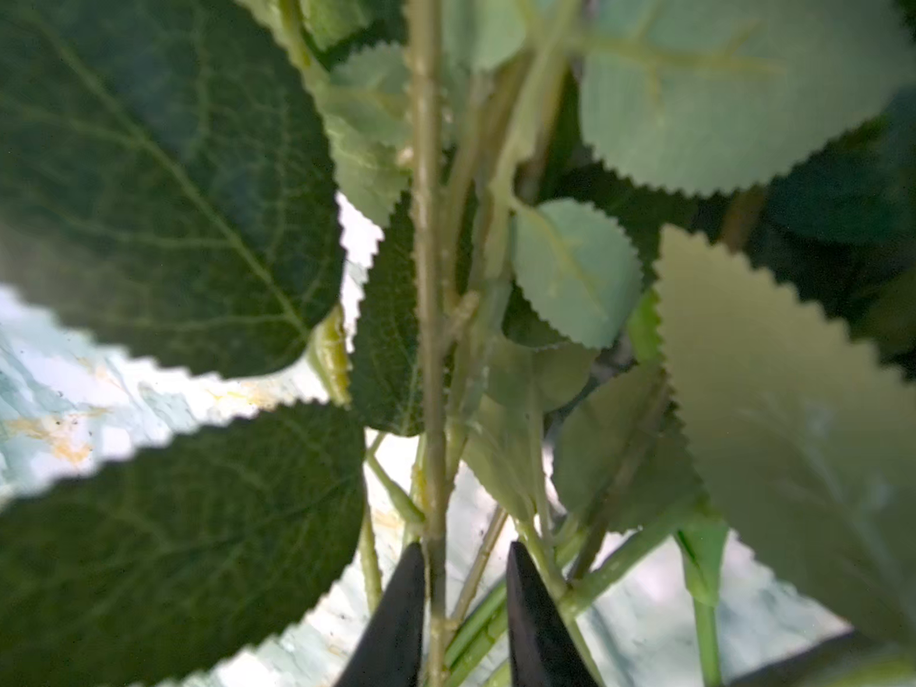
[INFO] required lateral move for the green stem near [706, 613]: right
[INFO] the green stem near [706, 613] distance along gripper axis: 0.005 m
